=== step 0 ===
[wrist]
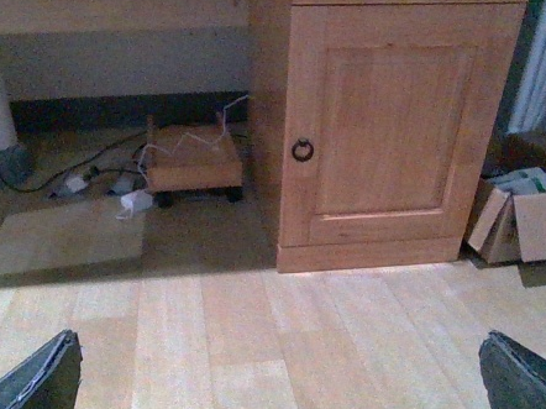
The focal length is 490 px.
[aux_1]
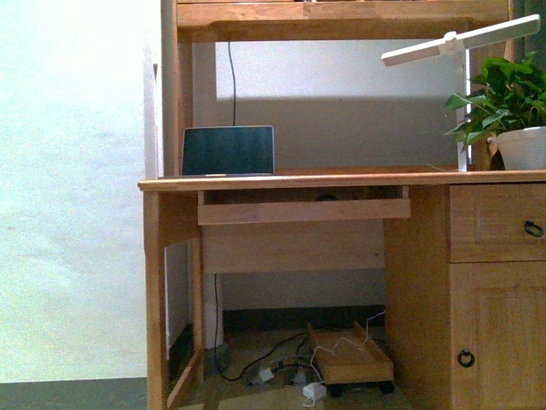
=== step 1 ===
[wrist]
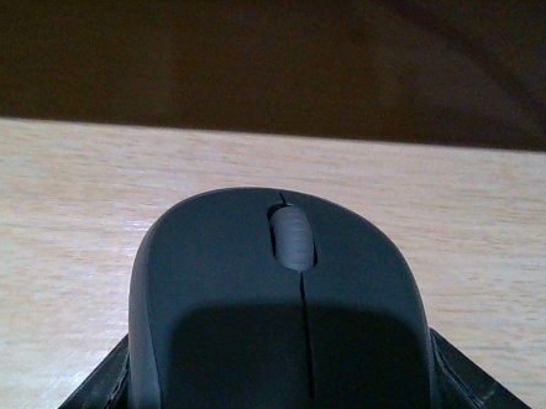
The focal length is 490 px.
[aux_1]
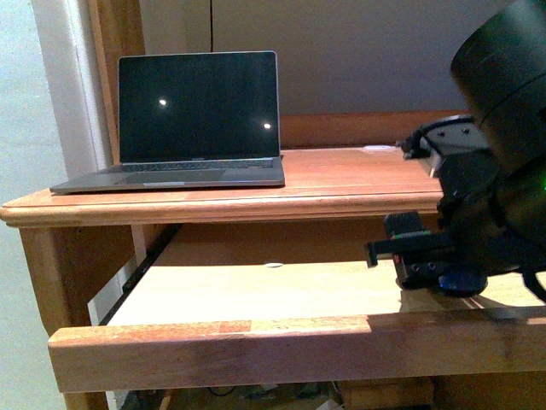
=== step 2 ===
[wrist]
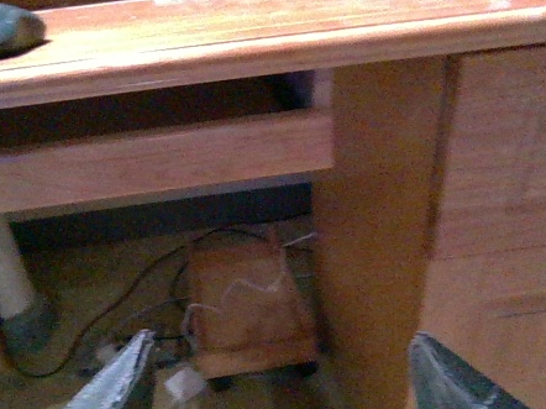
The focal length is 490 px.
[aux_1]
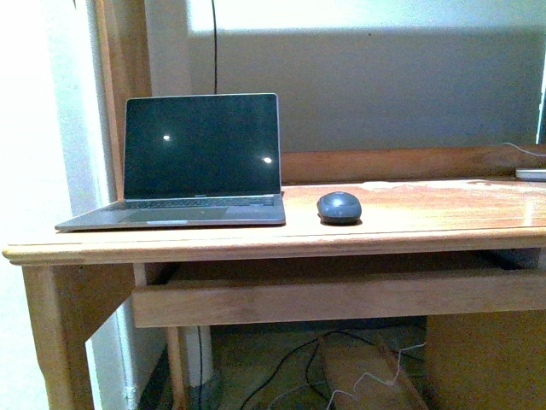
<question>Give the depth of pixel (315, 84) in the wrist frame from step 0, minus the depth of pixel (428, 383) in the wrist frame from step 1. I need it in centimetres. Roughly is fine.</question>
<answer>82 centimetres</answer>
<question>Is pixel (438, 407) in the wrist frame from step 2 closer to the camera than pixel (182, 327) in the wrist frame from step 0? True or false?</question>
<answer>true</answer>
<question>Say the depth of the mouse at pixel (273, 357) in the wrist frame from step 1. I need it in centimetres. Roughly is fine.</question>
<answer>~8 centimetres</answer>
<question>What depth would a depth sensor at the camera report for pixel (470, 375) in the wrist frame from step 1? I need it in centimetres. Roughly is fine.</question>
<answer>~8 centimetres</answer>
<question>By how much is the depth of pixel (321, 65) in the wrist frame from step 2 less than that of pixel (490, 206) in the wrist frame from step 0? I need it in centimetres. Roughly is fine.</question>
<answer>67 centimetres</answer>
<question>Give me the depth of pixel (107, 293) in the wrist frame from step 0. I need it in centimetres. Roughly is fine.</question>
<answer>~98 centimetres</answer>
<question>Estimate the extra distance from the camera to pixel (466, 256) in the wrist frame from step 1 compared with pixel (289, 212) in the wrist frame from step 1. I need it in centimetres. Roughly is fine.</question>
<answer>~5 centimetres</answer>
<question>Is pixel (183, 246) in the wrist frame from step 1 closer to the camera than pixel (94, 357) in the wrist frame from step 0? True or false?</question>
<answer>true</answer>
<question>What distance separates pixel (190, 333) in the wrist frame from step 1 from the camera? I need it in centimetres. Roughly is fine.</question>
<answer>~8 centimetres</answer>
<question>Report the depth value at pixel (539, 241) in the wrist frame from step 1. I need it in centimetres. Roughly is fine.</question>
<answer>~15 centimetres</answer>
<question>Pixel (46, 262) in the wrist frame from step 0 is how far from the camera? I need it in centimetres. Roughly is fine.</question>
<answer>~107 centimetres</answer>
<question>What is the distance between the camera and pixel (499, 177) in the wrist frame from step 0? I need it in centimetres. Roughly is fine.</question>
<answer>~111 centimetres</answer>
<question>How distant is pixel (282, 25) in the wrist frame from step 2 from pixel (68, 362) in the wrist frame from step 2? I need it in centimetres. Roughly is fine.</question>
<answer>~101 centimetres</answer>
